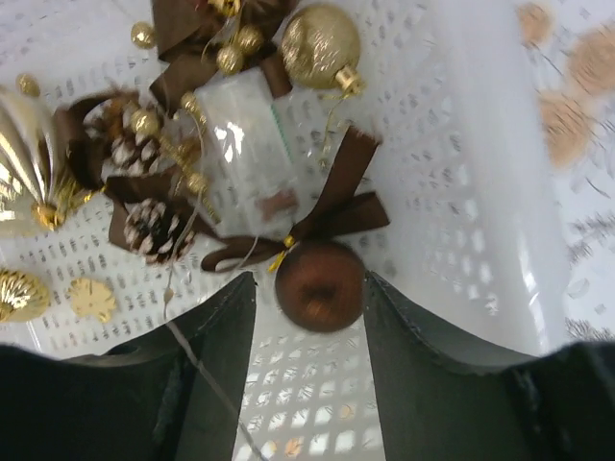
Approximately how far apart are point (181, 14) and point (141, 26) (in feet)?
0.160

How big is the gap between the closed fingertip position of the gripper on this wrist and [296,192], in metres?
0.084

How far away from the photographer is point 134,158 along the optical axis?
19.3cm

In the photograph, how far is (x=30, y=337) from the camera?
28.5cm

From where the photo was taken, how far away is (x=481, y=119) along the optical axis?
196mm

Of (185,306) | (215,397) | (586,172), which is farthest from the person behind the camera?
(185,306)

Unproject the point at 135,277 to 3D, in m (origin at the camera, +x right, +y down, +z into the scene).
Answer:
(-0.120, 0.029, 0.256)

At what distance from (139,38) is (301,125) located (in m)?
0.115

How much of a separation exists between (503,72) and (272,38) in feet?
0.402

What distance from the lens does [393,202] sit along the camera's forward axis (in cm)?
20.9

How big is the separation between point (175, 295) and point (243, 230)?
6.9cm

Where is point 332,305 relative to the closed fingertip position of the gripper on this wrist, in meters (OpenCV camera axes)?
(0.011, 0.013, 0.022)

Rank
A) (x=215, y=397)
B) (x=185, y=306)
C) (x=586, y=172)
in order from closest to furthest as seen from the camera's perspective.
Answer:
1. (x=215, y=397)
2. (x=586, y=172)
3. (x=185, y=306)

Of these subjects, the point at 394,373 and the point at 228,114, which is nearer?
the point at 394,373

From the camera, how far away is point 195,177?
209mm

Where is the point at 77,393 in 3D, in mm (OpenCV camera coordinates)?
(-27, 19, 43)

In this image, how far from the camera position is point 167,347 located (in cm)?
7.7

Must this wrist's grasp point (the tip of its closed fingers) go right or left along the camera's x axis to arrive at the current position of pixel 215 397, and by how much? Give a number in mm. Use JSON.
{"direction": "left", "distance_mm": 21}

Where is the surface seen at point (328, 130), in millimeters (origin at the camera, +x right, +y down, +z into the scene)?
(10, -59, 214)

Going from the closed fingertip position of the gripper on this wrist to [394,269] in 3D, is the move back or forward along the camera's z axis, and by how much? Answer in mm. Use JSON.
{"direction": "forward", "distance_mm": 63}

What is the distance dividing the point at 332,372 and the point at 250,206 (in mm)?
111

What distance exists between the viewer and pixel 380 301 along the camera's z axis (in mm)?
111

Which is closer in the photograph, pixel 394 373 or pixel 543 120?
pixel 394 373

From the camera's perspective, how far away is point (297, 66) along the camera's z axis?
0.625ft

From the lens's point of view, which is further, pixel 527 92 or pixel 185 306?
pixel 185 306

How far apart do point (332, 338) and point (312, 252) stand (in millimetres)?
71

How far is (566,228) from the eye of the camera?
19.1 centimetres
